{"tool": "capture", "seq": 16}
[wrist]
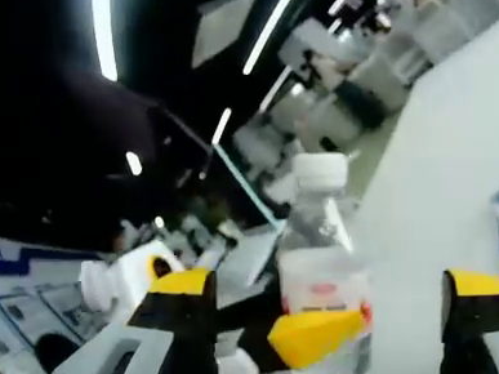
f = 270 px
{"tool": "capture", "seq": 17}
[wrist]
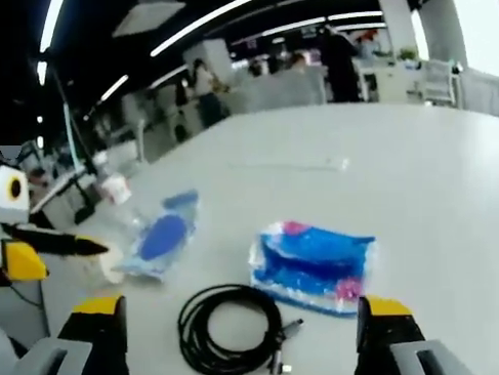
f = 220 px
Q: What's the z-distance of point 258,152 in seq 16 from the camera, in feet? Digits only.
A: 16.6
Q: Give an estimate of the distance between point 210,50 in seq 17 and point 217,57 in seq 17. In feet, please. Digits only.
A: 0.7
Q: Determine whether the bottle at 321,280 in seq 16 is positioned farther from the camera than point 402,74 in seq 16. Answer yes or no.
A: no
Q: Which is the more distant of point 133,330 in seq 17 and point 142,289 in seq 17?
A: point 142,289 in seq 17
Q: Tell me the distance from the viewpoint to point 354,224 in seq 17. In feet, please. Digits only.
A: 0.9
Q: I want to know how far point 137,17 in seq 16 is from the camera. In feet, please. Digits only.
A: 7.3
